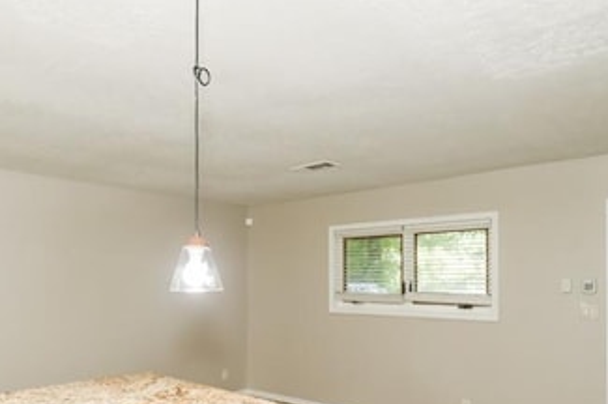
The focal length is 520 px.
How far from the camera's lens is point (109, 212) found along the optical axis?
5056 mm

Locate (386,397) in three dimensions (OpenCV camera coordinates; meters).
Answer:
(0.82, 1.96, 5.01)

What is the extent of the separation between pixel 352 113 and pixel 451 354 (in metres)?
2.68

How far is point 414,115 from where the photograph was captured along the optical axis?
10.2 ft

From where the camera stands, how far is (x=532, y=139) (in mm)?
3622

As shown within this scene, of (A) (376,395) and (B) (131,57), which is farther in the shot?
(A) (376,395)

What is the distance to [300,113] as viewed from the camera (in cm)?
303

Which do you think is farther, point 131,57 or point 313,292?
point 313,292

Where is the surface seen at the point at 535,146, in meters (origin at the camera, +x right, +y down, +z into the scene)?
(1.62, -0.36, 3.82)

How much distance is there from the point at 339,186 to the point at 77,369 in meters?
3.04

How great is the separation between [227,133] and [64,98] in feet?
3.27

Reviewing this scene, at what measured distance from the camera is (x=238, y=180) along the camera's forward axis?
191 inches

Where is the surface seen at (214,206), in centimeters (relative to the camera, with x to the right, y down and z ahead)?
(-105, 8, 600)

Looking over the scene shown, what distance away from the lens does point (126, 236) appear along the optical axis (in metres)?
5.15

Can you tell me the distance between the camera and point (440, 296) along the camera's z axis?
4.85 meters

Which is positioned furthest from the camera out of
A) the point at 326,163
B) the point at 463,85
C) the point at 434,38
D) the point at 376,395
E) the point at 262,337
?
the point at 262,337

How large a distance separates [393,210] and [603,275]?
6.29 feet

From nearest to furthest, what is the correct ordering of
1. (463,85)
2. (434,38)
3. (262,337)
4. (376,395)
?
(434,38) < (463,85) < (376,395) < (262,337)

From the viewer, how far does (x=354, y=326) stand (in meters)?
5.35

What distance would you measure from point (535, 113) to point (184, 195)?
3.67m

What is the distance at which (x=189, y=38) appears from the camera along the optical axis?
6.99 ft

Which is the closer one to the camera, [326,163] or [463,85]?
[463,85]

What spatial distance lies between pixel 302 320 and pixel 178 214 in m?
1.81
